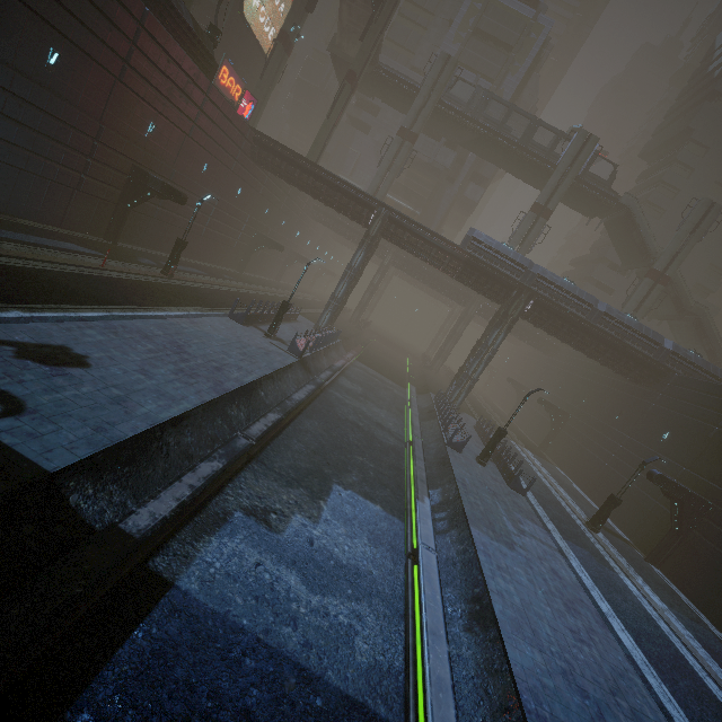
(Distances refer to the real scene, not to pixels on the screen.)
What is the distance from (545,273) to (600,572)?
21.3 m

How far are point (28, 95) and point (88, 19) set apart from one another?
4.30 meters

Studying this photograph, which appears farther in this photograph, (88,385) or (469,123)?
(469,123)

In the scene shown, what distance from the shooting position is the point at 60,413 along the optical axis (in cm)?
777

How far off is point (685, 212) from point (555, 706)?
6432cm

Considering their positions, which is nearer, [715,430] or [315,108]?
[715,430]

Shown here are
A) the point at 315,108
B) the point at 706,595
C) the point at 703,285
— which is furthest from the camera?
the point at 315,108

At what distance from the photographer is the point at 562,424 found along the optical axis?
38.3m

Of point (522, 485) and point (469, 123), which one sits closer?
point (522, 485)

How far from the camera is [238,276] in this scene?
37.0 m

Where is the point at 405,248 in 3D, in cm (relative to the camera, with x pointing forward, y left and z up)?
(3139, -387, 976)

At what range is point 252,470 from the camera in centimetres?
1133

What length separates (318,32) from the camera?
62719mm

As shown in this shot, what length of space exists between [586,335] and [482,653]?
91.6ft

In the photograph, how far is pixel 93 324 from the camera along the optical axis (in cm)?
1205

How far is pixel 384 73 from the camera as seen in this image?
40281 millimetres

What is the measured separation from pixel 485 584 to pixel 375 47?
1736 inches

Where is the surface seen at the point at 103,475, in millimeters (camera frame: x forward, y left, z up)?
(7527, 5375, -2388)

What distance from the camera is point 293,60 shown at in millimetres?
63875

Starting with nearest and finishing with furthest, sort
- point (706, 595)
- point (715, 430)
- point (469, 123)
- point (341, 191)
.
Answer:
point (706, 595) < point (715, 430) < point (341, 191) < point (469, 123)

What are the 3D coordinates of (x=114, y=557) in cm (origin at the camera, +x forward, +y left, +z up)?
(604, 413, -330)

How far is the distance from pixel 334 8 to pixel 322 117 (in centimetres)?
1836

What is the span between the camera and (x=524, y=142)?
39344 mm
